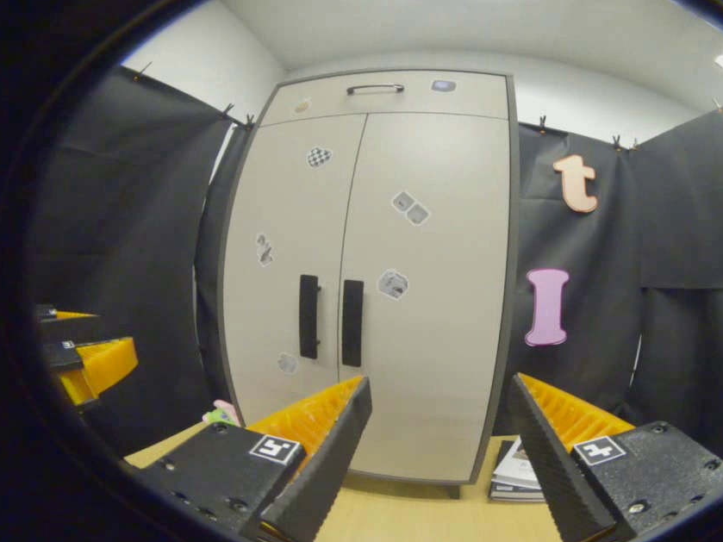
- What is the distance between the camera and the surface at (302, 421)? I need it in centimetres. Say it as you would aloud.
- Ten centimetres.
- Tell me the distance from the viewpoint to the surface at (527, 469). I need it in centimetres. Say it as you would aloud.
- Thirty-nine centimetres.
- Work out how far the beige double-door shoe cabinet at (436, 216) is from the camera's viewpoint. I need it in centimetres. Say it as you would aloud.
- Thirty-nine centimetres.
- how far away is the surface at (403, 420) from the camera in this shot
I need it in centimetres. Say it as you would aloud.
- Thirty-nine centimetres.
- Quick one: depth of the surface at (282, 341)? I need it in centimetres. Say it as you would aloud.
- Forty-five centimetres.
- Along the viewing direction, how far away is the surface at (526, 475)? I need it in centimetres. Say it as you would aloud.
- Thirty-seven centimetres.
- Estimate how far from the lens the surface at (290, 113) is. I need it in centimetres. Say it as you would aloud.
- Forty-seven centimetres.
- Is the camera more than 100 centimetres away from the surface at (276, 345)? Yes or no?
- No.
